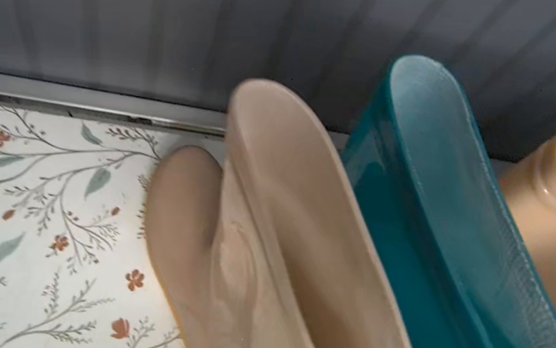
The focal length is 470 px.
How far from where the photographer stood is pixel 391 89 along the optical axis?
22.1 centimetres

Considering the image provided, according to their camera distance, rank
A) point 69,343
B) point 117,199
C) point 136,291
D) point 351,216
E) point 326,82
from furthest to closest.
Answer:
1. point 326,82
2. point 117,199
3. point 136,291
4. point 69,343
5. point 351,216

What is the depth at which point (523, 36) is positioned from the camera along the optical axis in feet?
1.410

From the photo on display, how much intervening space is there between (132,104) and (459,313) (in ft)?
1.275

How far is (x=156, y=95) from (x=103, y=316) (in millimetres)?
226

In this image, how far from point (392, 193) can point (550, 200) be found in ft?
0.298

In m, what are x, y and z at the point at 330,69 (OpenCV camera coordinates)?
(0.053, -0.099, 0.473)

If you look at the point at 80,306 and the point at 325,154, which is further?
the point at 80,306

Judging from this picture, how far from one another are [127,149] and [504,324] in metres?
0.365

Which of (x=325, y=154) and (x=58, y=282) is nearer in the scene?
(x=325, y=154)

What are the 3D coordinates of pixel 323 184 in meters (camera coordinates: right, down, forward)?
(0.019, 0.004, 0.193)

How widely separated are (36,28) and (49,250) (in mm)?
188

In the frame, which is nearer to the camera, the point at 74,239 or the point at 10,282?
the point at 10,282

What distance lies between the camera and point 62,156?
433 mm

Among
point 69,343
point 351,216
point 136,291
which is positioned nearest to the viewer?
point 351,216

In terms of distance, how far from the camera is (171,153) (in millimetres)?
468

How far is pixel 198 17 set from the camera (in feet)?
1.346

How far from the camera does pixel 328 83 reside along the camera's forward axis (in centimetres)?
49.1

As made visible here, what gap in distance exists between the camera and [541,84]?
1.619 feet

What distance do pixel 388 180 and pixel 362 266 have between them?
0.166 feet

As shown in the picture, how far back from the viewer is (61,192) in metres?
0.420

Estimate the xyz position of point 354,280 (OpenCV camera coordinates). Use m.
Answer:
(0.031, 0.040, 0.190)

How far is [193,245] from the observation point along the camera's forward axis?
38.4 centimetres
